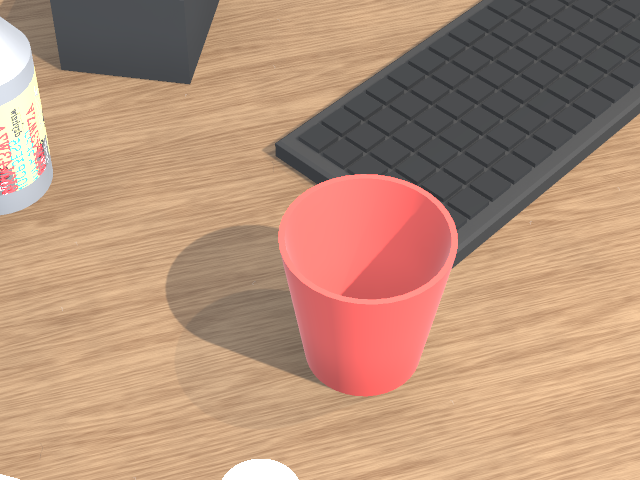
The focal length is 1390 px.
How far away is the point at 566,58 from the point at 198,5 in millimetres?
225

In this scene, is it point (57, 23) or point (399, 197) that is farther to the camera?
point (57, 23)

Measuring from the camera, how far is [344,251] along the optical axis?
2.298 feet

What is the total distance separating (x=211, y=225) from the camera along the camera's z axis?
2.524ft

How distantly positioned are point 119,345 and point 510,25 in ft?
1.078

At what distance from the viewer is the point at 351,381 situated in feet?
2.226

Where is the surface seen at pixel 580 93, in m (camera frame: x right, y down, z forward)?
(0.154, -0.087, 0.825)

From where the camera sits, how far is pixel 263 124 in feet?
2.712

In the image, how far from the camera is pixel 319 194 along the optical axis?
0.672 m

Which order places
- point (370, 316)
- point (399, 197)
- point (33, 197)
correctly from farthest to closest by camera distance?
point (33, 197), point (399, 197), point (370, 316)

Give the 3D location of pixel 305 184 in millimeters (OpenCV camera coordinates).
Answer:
(-8, -32, 792)

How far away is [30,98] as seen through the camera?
0.738 metres

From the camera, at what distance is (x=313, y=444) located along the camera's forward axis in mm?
669

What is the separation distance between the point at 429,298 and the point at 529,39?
0.278 meters

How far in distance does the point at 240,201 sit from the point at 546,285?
0.578ft

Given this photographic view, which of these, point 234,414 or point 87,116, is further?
point 87,116

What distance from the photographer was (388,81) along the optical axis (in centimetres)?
82.8
